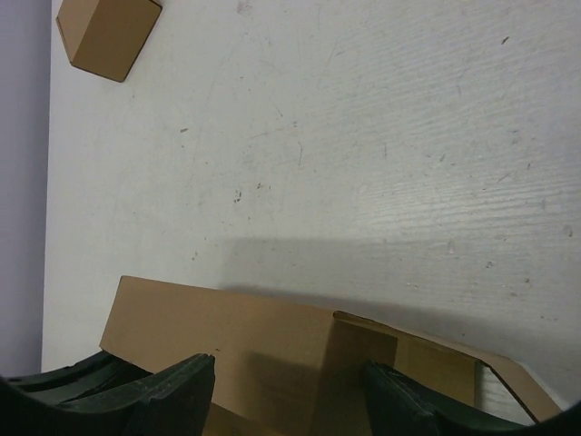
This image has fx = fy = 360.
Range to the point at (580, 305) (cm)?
about 15.8 centimeters
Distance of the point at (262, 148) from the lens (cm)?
about 28.8 centimeters
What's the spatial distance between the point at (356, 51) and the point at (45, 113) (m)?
about 0.647 meters
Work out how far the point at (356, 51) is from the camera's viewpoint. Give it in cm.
about 23.8 centimeters
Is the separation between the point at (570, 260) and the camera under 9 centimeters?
no
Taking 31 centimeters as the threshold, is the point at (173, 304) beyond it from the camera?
no
